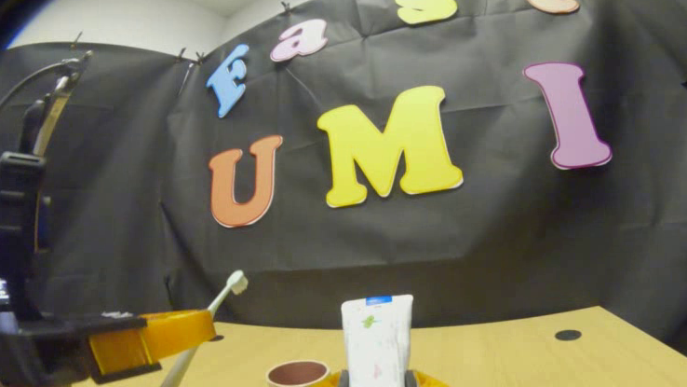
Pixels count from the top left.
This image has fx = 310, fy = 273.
Give me the range from the camera to the surface at (428,147). Report lengths in centimetres. No need to be exact. Answer: 69
When you look at this picture and think about how far things are from the camera, which would you say is nearer, the surface at (317,279) or the surface at (605,158)? Answer: surface at (605,158)
Along the viewing direction, how far away is the surface at (380,377), in centimetres? No need to be exact. Answer: 10
